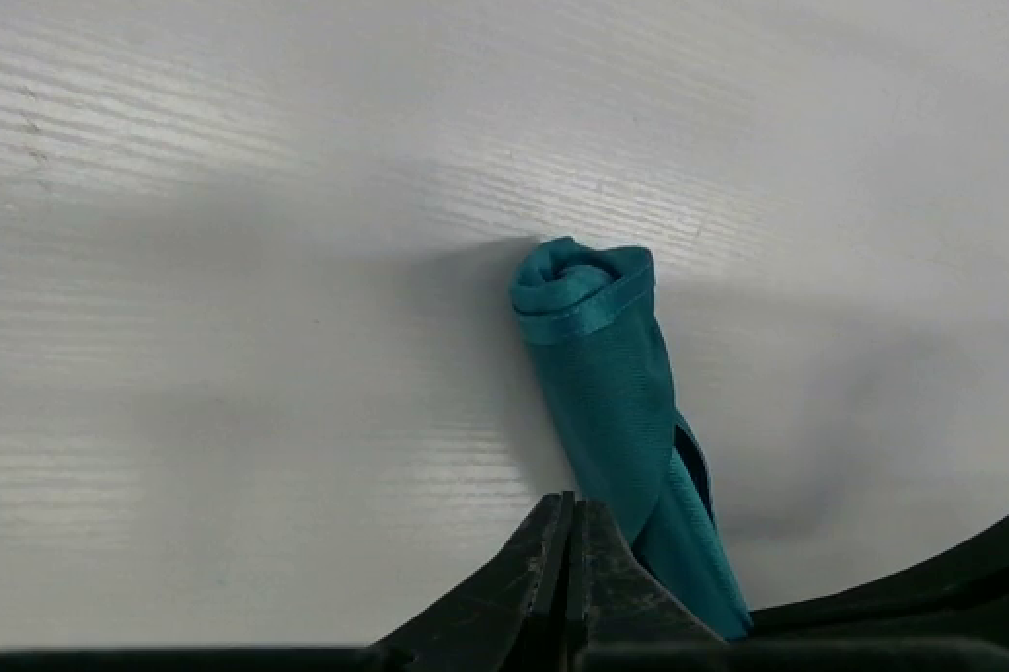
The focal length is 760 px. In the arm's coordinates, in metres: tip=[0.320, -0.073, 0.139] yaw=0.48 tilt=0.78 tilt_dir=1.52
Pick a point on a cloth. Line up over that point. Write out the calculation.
Cloth: at (583, 302)
Spot straight below the gripper: (419, 393)
Gap right in the image ~ 0.037 m
Gap up in the image ~ 0.032 m
Image right, in the arm's axes = (cos(yaw), sin(yaw)) = (cos(0.48), sin(0.48)) = (0.887, 0.462)
Image up, in the arm's axes = (-sin(yaw), cos(yaw)) = (-0.462, 0.887)
Move = gap right * image right + gap up * image up = 0.037 * (0.887, 0.462) + 0.032 * (-0.462, 0.887) = (0.018, 0.045) m
Goal = tip + move = (0.320, -0.073) + (0.018, 0.045) = (0.338, -0.028) m
Distance to move = sqrt(0.018**2 + 0.045**2) = 0.048 m
Lined up before the move (within 0.02 m)? 0.048 >= 0.02, so no
